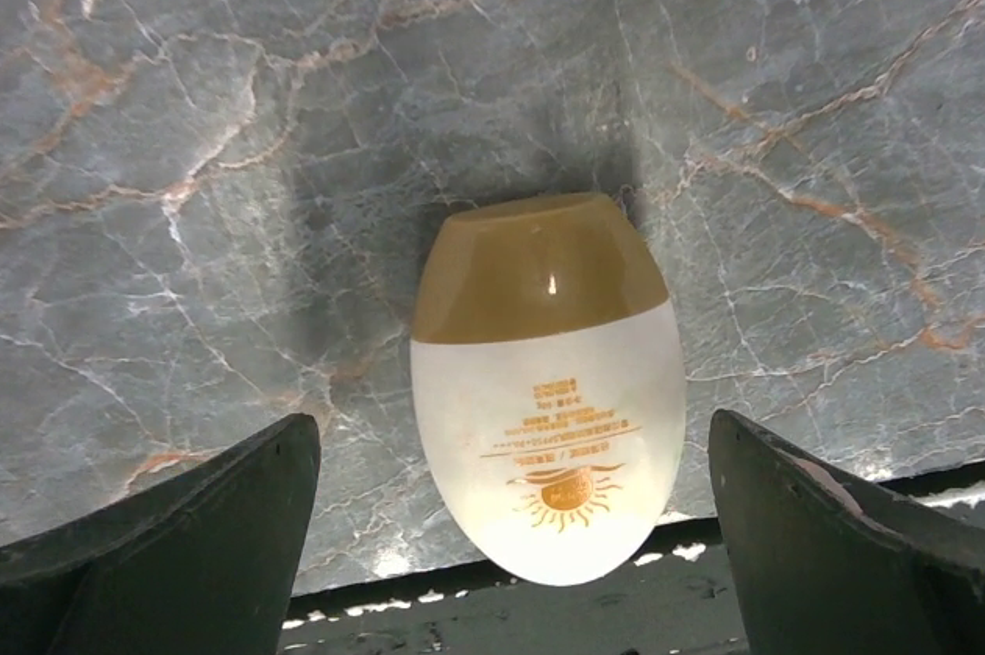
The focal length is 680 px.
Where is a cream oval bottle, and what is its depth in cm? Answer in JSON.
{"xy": [548, 356], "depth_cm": 13.8}
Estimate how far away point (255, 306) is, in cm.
15.5
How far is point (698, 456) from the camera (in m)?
0.181
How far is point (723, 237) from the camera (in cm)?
15.9
